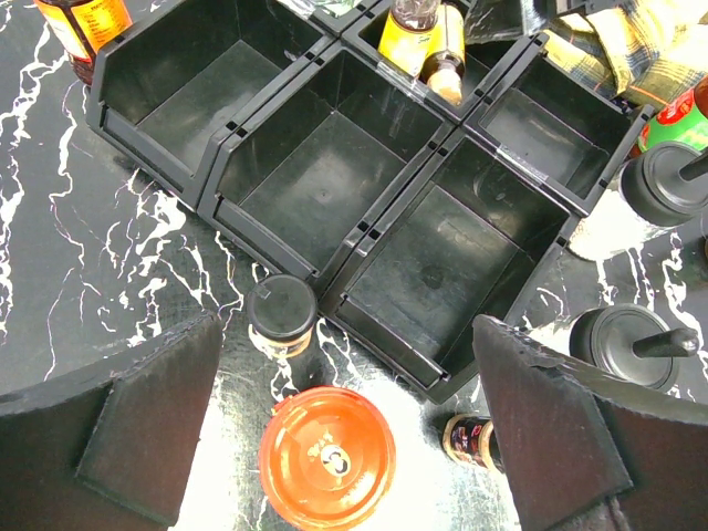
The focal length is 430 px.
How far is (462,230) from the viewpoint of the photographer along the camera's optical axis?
397mm

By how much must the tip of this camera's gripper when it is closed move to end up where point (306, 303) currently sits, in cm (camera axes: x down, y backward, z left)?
(0.1, -10.4, 2.7)

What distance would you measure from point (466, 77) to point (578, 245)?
0.680ft

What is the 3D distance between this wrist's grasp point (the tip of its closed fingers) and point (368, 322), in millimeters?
173

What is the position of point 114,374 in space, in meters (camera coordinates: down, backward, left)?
(0.021, -0.088, 0.049)

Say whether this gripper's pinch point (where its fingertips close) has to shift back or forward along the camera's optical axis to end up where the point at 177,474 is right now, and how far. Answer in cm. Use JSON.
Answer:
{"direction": "back", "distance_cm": 3.8}

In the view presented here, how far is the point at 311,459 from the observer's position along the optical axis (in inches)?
7.93

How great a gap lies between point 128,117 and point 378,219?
0.795 ft

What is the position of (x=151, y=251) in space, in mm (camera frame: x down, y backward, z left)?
(-15, -356, 170)

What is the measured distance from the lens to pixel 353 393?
0.218 metres

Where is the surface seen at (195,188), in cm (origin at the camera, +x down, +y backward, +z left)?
(-6.2, -32.8, 12.3)

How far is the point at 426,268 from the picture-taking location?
1.252 feet

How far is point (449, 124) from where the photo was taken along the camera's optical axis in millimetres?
336

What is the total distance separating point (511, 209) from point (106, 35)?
0.356 metres

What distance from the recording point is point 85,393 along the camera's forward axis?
7.6cm

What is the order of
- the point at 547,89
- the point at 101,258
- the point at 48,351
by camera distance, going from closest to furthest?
1. the point at 48,351
2. the point at 101,258
3. the point at 547,89

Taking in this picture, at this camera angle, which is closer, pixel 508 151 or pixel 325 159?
pixel 508 151

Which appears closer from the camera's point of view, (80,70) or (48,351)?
(48,351)

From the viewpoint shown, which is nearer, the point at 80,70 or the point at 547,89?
the point at 80,70

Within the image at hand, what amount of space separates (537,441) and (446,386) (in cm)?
21.9

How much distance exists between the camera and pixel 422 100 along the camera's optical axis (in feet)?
1.109

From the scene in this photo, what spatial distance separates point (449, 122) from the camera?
0.336m

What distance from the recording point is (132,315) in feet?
1.112

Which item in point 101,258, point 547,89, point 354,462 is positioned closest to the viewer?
point 354,462

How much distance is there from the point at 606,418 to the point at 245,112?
307 millimetres

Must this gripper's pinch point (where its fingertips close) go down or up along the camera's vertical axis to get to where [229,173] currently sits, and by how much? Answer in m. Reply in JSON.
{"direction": "up", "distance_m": 0.092}

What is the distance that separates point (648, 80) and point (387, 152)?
29.6cm
